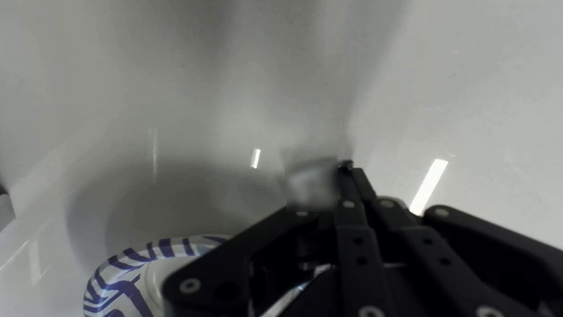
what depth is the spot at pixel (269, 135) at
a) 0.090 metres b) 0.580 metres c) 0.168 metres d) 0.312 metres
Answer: c
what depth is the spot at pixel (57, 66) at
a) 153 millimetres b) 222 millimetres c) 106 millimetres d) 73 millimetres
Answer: a
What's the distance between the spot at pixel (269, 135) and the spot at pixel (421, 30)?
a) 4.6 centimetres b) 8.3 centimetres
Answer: b
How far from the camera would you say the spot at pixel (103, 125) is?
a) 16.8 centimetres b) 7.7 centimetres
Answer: a
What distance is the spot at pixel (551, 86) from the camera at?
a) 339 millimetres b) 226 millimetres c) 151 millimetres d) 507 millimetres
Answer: c
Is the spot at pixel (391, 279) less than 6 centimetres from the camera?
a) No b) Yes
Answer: a
